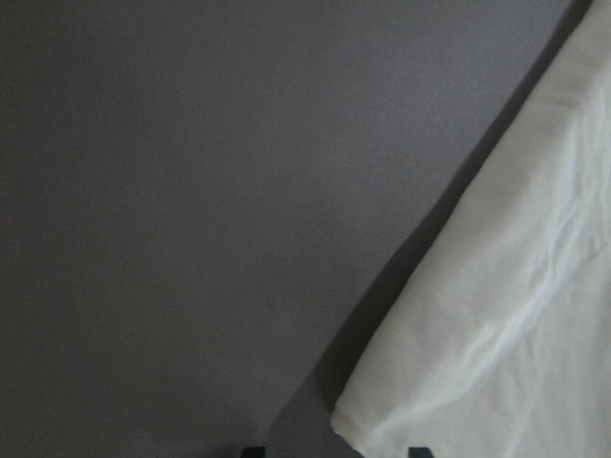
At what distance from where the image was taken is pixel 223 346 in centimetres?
14.6

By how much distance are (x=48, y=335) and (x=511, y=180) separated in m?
0.183

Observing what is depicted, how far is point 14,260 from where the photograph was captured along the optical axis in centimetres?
11.8

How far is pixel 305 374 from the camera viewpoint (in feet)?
0.527

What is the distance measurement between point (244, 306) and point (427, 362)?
76 mm

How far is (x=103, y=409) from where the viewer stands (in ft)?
0.434

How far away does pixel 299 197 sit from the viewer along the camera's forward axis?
0.153m

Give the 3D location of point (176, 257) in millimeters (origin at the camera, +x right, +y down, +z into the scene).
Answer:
(-40, 8, 137)

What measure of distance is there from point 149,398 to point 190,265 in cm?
4.3

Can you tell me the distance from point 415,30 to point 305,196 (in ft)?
0.252

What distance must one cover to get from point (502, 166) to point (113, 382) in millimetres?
170

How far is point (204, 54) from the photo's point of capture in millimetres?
134

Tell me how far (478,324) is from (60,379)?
0.153m

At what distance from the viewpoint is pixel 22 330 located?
121 millimetres

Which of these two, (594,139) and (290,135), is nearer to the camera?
(290,135)

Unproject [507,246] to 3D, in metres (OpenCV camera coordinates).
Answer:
(0.087, 0.007, 0.192)

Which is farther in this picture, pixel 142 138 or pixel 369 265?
pixel 369 265

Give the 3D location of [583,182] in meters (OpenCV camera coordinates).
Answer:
(0.136, -0.024, 0.217)

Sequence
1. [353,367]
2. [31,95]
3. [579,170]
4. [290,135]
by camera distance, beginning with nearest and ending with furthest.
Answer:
1. [31,95]
2. [290,135]
3. [353,367]
4. [579,170]

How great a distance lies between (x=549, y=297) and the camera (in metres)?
0.214

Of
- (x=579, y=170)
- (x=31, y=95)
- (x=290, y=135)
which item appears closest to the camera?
(x=31, y=95)

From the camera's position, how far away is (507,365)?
0.205 meters
